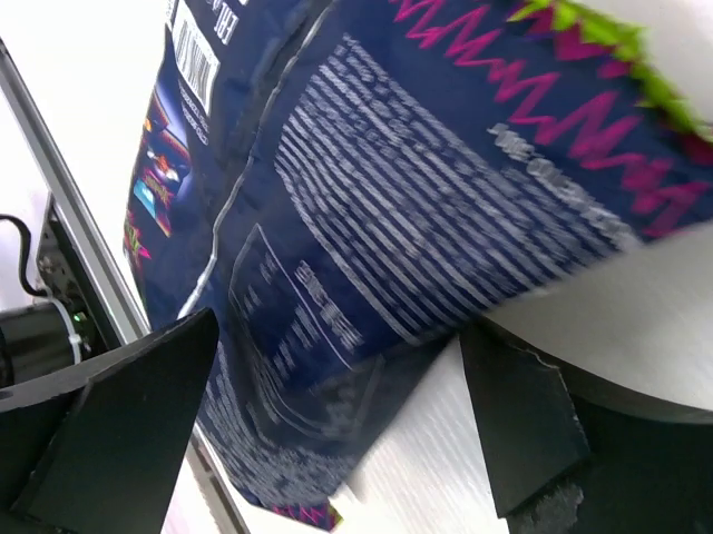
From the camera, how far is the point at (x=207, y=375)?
Around 14.2 centimetres.
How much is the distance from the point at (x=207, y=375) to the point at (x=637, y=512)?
Around 12.0 centimetres.
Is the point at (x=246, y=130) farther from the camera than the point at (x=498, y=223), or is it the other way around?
The point at (x=246, y=130).
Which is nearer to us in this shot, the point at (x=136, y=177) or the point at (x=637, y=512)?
The point at (x=637, y=512).
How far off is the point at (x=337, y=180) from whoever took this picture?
Around 9.8 centimetres.
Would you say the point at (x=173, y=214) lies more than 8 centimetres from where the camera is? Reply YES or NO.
YES.
